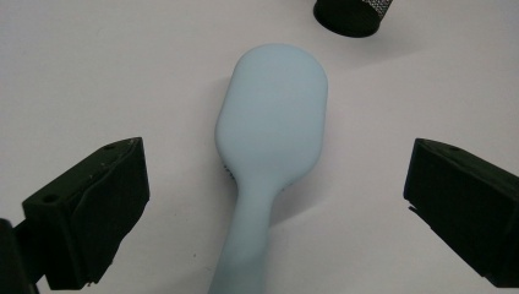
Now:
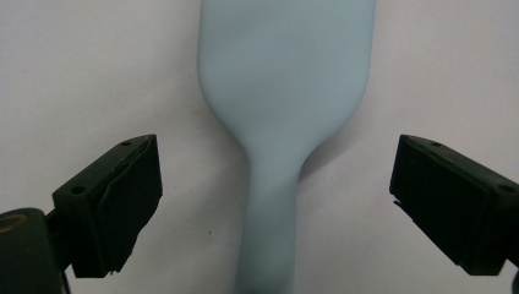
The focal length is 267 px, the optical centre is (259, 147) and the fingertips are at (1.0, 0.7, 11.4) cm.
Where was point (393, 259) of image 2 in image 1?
out of view
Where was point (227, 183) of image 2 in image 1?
[216, 217]
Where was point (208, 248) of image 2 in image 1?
[190, 269]
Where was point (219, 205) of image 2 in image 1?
[206, 233]
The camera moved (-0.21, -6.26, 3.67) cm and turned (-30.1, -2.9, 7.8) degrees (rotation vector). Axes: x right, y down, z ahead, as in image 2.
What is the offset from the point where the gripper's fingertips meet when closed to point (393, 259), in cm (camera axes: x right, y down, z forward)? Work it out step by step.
Same point in image 1: out of view, so can't triangulate
Depth by eye ≈ 13.7 cm
Right of the camera = (x - centre x) · depth / focal length = (393 - 259) · 13.7 / 267 = 6.9 cm
Down from the camera = (y - centre y) · depth / focal length = (259 - 147) · 13.7 / 267 = 5.7 cm
From the fingertips = (right, down, depth) - fingertips = (6.9, 5.7, 13.7) - (1.0, 0.7, 11.4) = (5.9, 5.0, 2.3) cm
Is that point where the fingertips would close? no
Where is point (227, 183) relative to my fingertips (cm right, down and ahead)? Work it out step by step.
Same point in image 1: (216, 217)
Lens distortion: small
With the camera's turn undone = (216, 217) rotated by (30.1, 2.9, -7.8) degrees = (230, 78)
Disparity in y = 78 - 183 = -105 px
Pixels from centre = 78 - 147 = -69 px
Depth = (focal length · move down - pixels from centre · move ahead) / disparity = (267 · (-6.26) - (-69) · 3.67) / (-105) = (-1671.42 - (-253.23)) / (-105) = -1418.19 / (-105) = 13.5 cm
Right of the camera = (x - centre x) · depth / focal length = (227 - 259) · 13.5 / 267 = -1.6 cm
Down from the camera = (y - centre y) · depth / focal length = (183 - 147) · 13.5 / 267 = 1.8 cm
From the fingertips = (right, down, depth) - fingertips = (-1.6, 1.8, 13.5) - (1.0, 0.7, 11.4) = (-2.6, 1.1, 2.1) cm
Is that point where the fingertips would close? no
